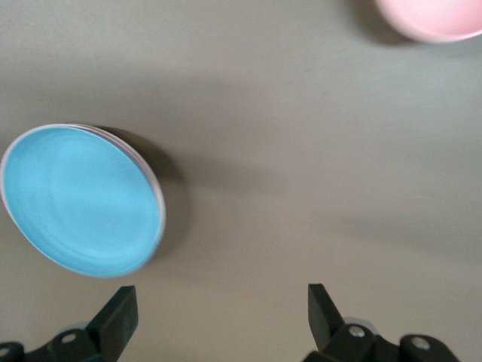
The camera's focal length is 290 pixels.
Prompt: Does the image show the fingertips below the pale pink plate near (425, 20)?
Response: Yes.

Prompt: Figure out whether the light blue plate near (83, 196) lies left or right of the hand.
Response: Left.

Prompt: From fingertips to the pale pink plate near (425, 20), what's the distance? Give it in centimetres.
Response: Roughly 29.1 centimetres.

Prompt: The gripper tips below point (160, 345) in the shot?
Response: No.

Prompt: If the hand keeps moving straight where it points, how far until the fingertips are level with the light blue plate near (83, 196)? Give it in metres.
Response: Roughly 0.222 metres.

